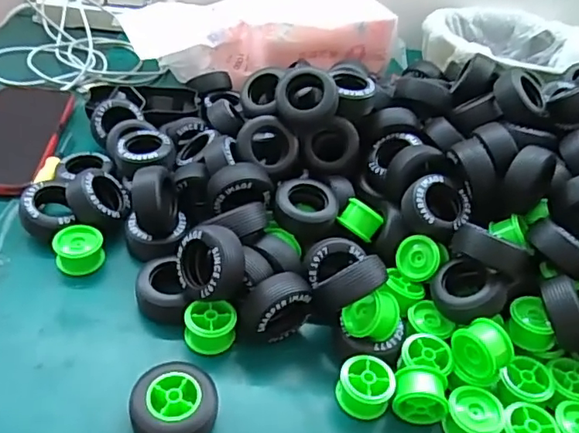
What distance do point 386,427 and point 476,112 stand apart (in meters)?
0.270

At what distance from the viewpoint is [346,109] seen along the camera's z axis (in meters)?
0.468

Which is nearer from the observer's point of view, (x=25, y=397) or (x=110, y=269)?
(x=25, y=397)

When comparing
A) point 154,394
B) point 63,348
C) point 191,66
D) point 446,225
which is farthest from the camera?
point 191,66

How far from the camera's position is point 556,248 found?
1.228 ft

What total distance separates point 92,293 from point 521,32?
2.228 feet

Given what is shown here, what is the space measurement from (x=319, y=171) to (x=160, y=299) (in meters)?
0.173

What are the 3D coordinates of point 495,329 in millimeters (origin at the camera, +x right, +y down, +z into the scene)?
(130, 71, 347)

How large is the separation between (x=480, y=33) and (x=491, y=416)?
0.607m

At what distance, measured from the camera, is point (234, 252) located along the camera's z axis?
354 millimetres

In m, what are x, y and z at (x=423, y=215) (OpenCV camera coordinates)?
(0.097, -0.001, 0.396)

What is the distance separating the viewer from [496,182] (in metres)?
0.401

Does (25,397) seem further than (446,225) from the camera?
No

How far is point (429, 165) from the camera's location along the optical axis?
0.446 metres

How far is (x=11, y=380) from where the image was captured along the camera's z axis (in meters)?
0.337

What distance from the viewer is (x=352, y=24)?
65.5cm

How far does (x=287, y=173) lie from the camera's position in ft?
1.489

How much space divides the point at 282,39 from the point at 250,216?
32.6 centimetres

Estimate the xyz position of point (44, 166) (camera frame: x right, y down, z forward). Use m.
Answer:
(-0.216, -0.044, 0.481)

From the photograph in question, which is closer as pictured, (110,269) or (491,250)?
(491,250)

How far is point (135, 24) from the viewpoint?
618 mm

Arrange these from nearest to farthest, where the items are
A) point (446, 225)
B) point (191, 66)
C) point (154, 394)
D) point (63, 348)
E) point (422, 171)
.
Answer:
point (154, 394) < point (63, 348) < point (446, 225) < point (422, 171) < point (191, 66)

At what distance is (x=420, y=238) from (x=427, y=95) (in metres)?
0.146
